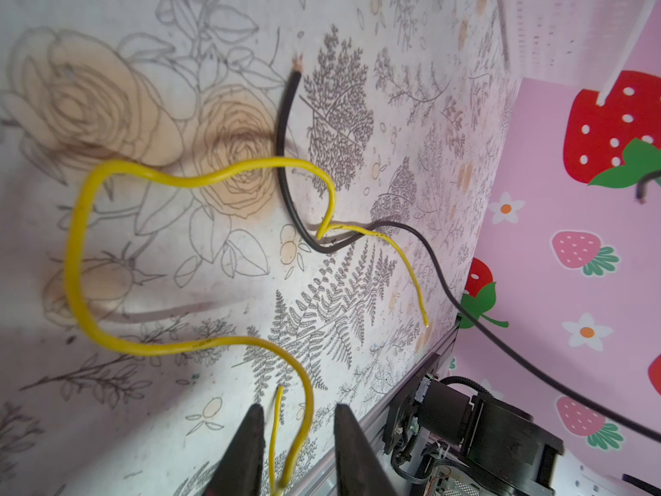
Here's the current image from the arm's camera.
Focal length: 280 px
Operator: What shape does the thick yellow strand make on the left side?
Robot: A wide, open curved loop.
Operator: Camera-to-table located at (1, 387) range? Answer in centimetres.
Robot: 5.2 centimeters
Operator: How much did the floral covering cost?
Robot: Can't tell from the photo.
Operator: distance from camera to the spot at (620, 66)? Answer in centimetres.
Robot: 30.0 centimeters
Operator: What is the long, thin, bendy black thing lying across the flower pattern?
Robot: A black cable or wire.
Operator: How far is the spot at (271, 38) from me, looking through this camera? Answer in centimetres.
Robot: 9.3 centimeters
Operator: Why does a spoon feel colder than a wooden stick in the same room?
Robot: Metal conducts heat away from your hand faster than wood does.
